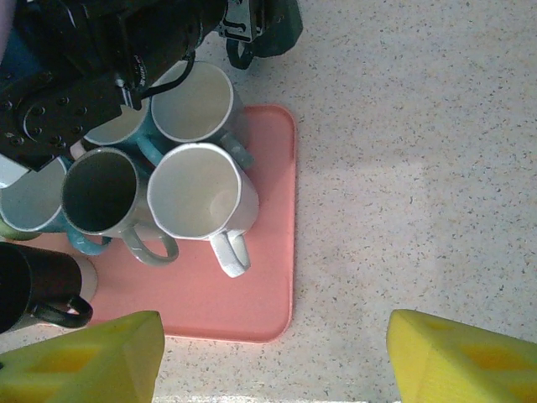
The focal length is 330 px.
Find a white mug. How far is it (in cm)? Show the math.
Position in the image: (201, 189)
Opposite edges: (157, 166), (249, 228)
Size in the image = sqrt((249 - 157)**2 + (228 - 166)**2) = 111 px
True size ~ 10.5 cm
Distance from the camera = focal length * true size / size in the image = 330 * 10.5 / 111 = 31.2 cm
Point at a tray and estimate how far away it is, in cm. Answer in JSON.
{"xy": [268, 277], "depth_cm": 36.1}
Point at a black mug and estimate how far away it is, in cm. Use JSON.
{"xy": [33, 290], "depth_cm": 30.1}
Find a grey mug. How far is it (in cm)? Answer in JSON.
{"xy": [101, 189], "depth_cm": 32.8}
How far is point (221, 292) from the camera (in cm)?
36.8
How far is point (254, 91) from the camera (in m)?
0.408
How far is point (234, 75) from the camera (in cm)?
41.7
